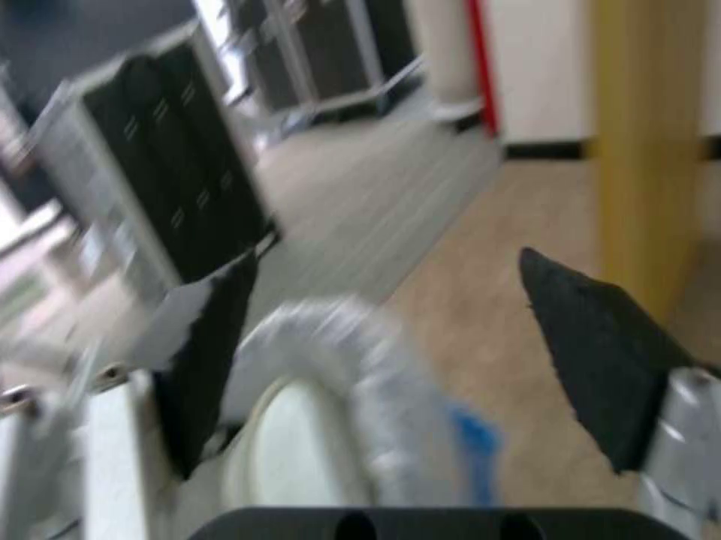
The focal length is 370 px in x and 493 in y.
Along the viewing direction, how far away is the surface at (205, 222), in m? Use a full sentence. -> Along the camera's viewing axis, the surface at (205, 222) is 1.362 metres out.
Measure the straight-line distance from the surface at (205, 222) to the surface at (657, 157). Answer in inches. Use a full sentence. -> The distance separating the surface at (205, 222) and the surface at (657, 157) is roughly 52.1 inches.
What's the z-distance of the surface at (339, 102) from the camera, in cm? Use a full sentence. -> The surface at (339, 102) appears at a camera distance of 256.1 centimetres.
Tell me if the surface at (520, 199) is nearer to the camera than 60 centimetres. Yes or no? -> no
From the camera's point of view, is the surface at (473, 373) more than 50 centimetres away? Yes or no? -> yes
